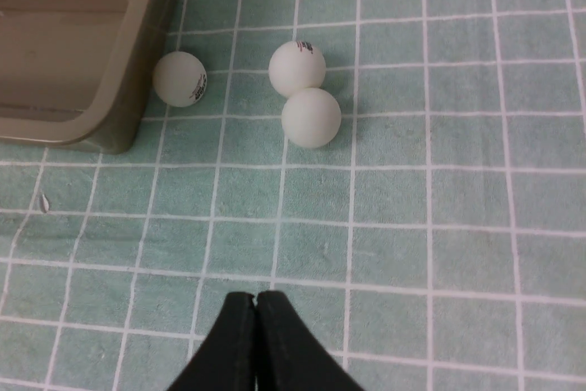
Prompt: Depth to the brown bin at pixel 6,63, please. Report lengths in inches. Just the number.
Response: 18.0

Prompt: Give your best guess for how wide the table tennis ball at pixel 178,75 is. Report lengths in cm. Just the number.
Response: 4.0

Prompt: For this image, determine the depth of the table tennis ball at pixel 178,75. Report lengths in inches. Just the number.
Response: 14.6

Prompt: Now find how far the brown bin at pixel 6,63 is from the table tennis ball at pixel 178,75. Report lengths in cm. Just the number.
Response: 18.7

